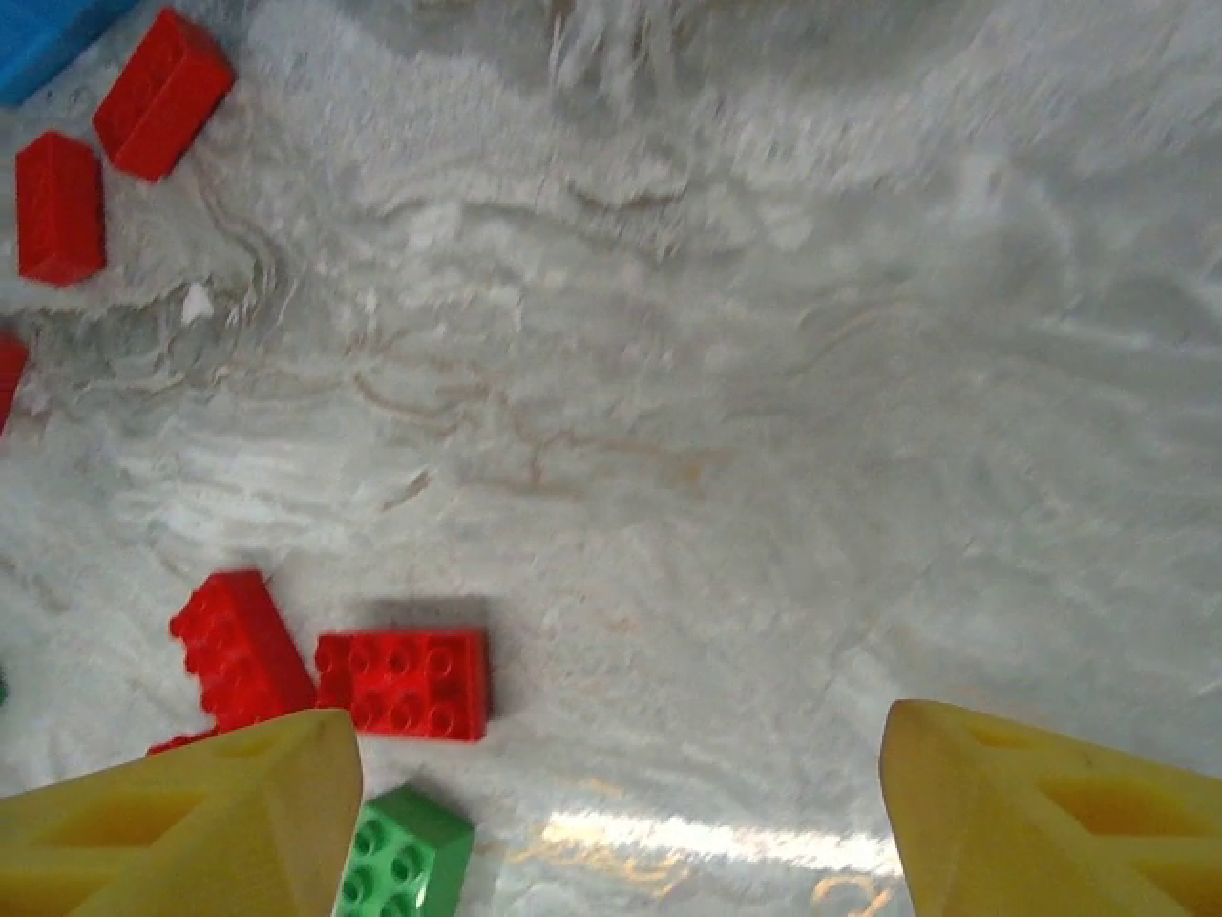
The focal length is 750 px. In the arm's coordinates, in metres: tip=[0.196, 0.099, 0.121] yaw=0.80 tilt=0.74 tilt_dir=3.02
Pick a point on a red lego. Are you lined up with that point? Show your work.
Red lego: pixel (401, 682)
Where the gripper would land if lowered vertically: (827, 642)
Error right in the image ≈ -0.125 m
Error up in the image ≈ -0.015 m
Image right, in the arm's axes = (cos(yaw), sin(yaw)) = (cos(0.80), sin(0.80)) = (0.697, 0.717)
Image up, in the arm's axes = (-sin(yaw), cos(yaw)) = (-0.717, 0.697)
Move = error right × image right + error up × image up = -0.125 × (0.697, 0.717) + (-0.015) × (-0.717, 0.697) = (-0.076, -0.100) m
Target = tip + move = (0.196, 0.099) + (-0.076, -0.100) = (0.120, -0.001) m
Length of the move = √((-0.076)² + (-0.100)²) = 0.126 m
Lined up (within 0.02 m)? 0.126 ≥ 0.02, so no
